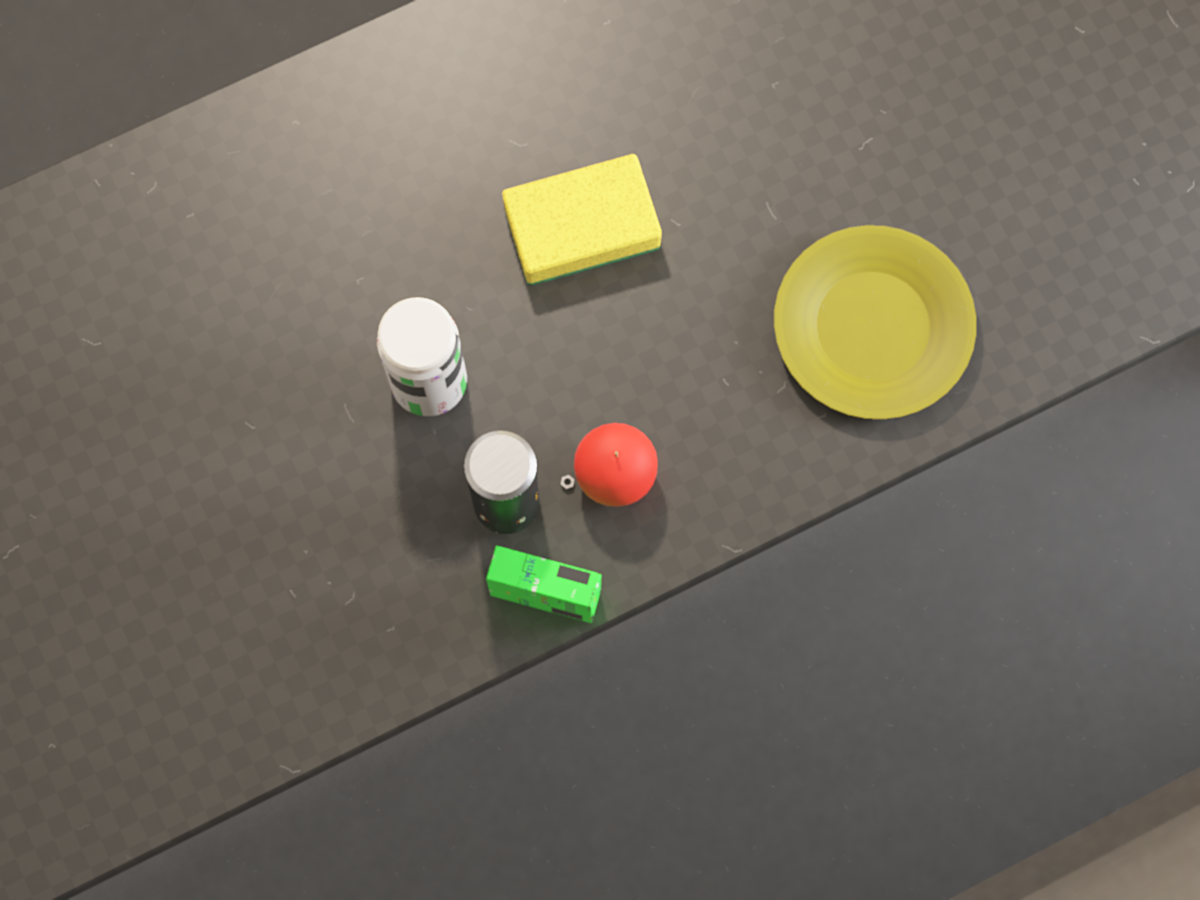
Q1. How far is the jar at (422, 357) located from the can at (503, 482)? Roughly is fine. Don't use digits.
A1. eleven centimetres

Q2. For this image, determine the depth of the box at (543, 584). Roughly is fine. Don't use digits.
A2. one hundred fifty-seven centimetres

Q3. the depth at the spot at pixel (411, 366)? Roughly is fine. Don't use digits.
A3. one hundred fifty-five centimetres

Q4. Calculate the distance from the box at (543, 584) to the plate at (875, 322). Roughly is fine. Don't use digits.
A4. thirty-six centimetres

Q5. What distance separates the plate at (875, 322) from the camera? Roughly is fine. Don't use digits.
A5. one hundred sixty-nine centimetres

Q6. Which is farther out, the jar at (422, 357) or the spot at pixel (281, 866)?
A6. the spot at pixel (281, 866)

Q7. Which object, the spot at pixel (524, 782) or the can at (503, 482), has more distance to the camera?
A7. the spot at pixel (524, 782)

